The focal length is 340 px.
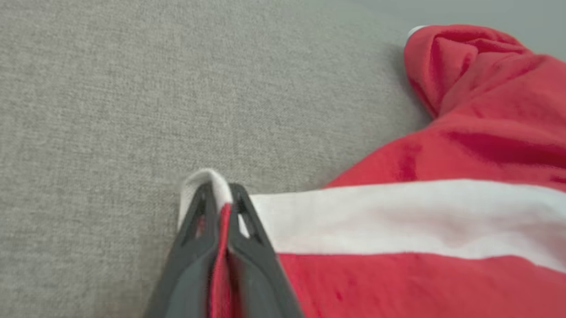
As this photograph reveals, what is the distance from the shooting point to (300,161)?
5.78 inches

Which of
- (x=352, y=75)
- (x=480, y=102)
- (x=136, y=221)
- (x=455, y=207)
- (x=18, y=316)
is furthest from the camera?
(x=352, y=75)

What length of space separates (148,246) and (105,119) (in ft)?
0.166

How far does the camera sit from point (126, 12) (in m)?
0.155

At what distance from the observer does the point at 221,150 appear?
130mm

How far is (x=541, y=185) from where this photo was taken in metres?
0.139

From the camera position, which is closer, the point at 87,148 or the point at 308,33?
the point at 87,148

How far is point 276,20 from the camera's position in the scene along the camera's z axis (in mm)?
218

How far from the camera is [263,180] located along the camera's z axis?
0.429ft

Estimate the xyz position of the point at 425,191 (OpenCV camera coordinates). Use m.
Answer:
(0.050, 0.012, 0.128)

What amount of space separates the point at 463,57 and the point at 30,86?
23.0cm

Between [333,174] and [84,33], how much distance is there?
4.87 inches

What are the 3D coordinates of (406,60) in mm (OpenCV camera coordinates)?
(80, -65, 238)

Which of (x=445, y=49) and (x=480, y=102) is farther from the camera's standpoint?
(x=445, y=49)

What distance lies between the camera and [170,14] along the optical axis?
171 mm

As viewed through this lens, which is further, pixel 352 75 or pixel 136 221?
pixel 352 75

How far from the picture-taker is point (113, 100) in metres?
0.121

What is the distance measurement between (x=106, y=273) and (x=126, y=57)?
3.67 inches

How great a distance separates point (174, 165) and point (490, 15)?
823 millimetres

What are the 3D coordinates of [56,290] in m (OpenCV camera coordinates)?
(-0.059, 0.035, 0.078)

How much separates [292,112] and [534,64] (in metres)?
0.120

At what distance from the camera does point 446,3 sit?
69.8 cm

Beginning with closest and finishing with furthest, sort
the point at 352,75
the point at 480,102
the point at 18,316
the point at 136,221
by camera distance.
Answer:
the point at 18,316 → the point at 136,221 → the point at 480,102 → the point at 352,75
